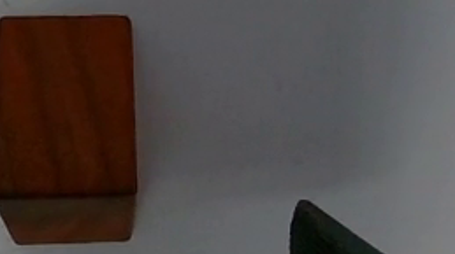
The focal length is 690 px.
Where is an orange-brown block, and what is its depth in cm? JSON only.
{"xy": [65, 125], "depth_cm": 14.3}
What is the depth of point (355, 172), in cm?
17.4
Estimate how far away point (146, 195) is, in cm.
17.2
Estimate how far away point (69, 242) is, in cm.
17.4
